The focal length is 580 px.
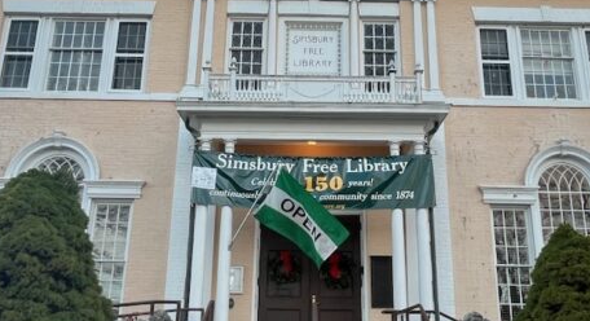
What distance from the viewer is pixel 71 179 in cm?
719

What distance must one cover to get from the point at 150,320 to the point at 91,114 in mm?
5755

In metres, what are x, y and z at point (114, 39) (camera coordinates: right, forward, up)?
(-3.84, 12.49, 2.58)

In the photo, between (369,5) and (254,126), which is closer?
(254,126)

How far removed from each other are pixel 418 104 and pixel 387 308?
3.82 meters

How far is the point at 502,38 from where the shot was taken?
12.4 m

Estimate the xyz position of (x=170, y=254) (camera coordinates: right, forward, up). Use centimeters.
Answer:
(-230, 1078, -173)

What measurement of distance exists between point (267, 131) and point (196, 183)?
1.59m

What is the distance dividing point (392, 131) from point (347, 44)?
2683mm

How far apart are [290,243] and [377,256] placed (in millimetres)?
1715

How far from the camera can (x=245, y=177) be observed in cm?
995

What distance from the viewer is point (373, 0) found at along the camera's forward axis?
40.7ft

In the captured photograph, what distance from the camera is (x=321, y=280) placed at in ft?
36.9

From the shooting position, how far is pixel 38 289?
19.5 feet

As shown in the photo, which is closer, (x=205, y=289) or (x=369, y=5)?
(x=205, y=289)

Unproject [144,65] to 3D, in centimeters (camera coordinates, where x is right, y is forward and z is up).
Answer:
(-314, 1222, 199)

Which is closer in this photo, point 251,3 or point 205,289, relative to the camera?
point 205,289

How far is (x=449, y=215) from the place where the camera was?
1093 centimetres

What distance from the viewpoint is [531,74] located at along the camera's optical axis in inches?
477

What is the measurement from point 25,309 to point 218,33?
779 cm

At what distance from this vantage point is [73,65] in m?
12.4
